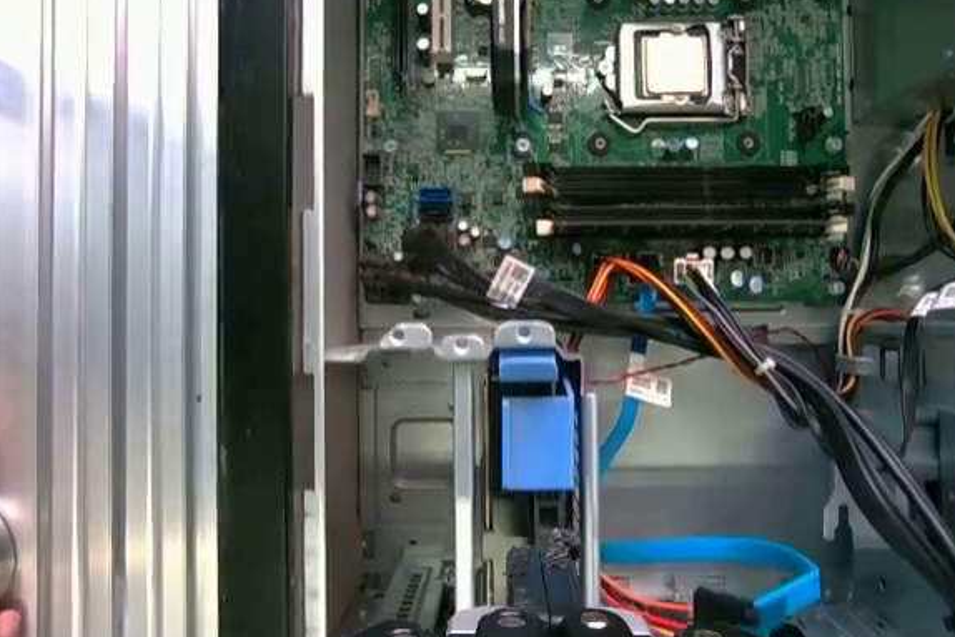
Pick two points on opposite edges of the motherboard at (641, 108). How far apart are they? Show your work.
True span ≈ 24.2 cm
Endpoints: (365, 108), (846, 108)
Span in the image = 846 − 365 = 481 px
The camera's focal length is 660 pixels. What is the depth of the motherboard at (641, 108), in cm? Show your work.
Depth = focal length × true span ÷ span in the image = 660 × 24.2 ÷ 481 = 33.2 cm
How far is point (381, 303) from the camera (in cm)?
33.2
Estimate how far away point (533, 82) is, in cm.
33.1
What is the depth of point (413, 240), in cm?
29.0
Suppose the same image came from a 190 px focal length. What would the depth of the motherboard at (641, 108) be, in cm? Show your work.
Depth = focal length × true span ÷ span in the image = 190 × 24.2 ÷ 481 = 9.6 cm
